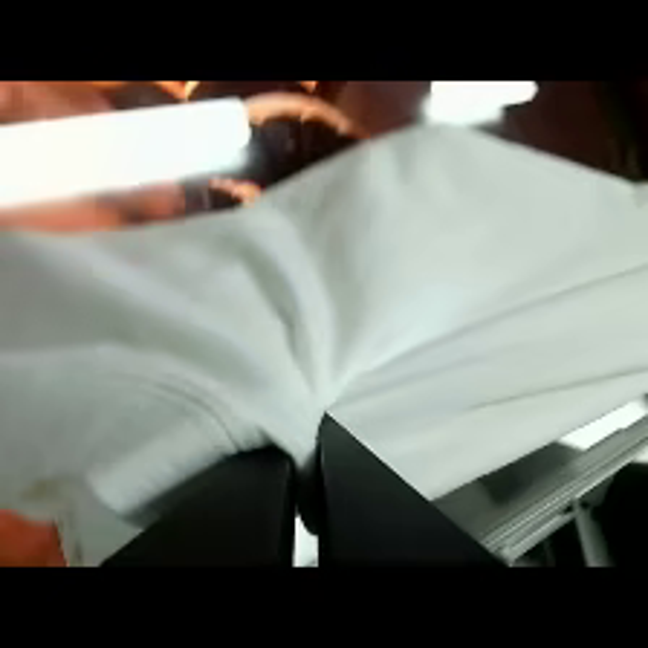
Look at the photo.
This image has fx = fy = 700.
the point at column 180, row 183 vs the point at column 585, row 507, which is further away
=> point at column 585, row 507
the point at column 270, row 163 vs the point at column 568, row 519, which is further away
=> point at column 568, row 519
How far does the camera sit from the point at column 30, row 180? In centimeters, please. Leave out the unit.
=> 42
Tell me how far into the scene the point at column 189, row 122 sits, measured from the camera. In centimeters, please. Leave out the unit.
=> 47
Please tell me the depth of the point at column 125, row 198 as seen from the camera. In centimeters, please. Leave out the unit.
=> 45
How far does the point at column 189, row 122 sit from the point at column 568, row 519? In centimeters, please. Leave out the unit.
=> 44
